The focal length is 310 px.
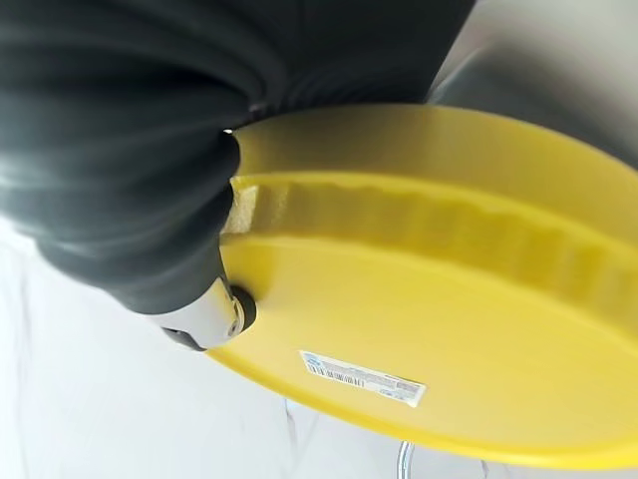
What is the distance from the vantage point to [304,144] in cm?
7.3

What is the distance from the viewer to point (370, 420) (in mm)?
196

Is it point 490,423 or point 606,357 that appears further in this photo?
point 490,423

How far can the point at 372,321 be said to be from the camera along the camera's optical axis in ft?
0.326

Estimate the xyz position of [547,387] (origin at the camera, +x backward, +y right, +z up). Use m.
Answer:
(-0.094, 0.073, -0.040)

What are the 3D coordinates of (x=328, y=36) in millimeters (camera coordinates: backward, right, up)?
(-60, 5, 41)

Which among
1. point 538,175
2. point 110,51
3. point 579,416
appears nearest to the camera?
point 110,51

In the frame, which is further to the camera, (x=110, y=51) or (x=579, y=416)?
(x=579, y=416)

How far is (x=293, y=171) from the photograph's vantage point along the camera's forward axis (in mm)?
71

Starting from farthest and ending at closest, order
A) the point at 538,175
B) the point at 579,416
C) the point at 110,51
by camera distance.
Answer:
the point at 579,416, the point at 538,175, the point at 110,51

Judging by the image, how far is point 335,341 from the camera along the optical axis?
0.399 feet

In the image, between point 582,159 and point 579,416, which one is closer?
point 582,159

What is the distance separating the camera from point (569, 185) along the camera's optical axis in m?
0.061

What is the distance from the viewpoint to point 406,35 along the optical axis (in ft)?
0.216

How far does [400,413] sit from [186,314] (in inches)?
5.37

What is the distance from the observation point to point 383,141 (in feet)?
0.223

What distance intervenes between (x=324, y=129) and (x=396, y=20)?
0.024m

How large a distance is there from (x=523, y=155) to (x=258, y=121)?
0.060 metres

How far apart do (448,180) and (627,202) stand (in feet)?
0.118

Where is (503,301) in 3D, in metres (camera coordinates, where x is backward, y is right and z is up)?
(-0.067, 0.043, -0.010)

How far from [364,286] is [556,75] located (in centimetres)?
11.1

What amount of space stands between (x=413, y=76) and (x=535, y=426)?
0.449ft

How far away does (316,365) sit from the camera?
14.8 cm
